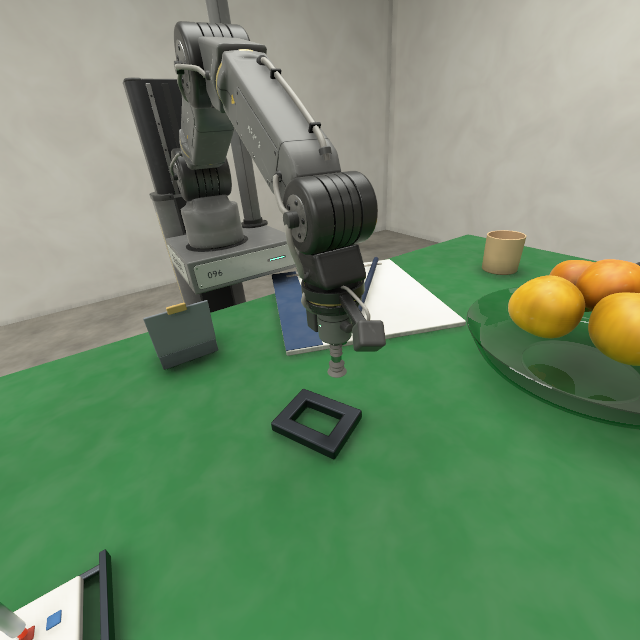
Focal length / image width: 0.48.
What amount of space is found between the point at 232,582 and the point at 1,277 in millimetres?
3205

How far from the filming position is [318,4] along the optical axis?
286.8cm

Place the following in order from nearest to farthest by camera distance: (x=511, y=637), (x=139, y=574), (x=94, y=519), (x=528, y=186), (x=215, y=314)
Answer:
1. (x=511, y=637)
2. (x=139, y=574)
3. (x=94, y=519)
4. (x=215, y=314)
5. (x=528, y=186)

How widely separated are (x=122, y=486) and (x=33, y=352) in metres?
2.445

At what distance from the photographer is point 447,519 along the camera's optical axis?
1.081 feet

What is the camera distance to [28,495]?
0.385m

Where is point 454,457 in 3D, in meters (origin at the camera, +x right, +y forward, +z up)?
(0.162, 0.391, -0.166)

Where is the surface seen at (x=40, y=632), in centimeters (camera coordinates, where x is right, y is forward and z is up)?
(-22.1, 25.6, -24.7)

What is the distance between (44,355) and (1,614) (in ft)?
8.076

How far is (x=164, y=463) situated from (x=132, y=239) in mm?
2912

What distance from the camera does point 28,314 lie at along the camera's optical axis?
8.569ft

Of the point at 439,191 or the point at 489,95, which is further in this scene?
the point at 439,191

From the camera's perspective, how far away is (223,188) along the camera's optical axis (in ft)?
2.554

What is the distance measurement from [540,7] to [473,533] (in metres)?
3.407

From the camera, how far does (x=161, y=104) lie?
832 millimetres

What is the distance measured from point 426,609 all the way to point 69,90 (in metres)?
3.265

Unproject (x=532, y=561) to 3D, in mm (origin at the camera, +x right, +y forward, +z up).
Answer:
(192, 293, -218)

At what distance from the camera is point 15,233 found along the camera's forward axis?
238.7cm

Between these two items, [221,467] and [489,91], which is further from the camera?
[489,91]

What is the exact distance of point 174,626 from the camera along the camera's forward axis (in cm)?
27.0

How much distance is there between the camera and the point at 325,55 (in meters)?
3.063

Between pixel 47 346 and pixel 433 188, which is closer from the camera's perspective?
pixel 47 346

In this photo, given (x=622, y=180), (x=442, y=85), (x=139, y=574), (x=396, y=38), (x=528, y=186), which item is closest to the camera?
(x=139, y=574)
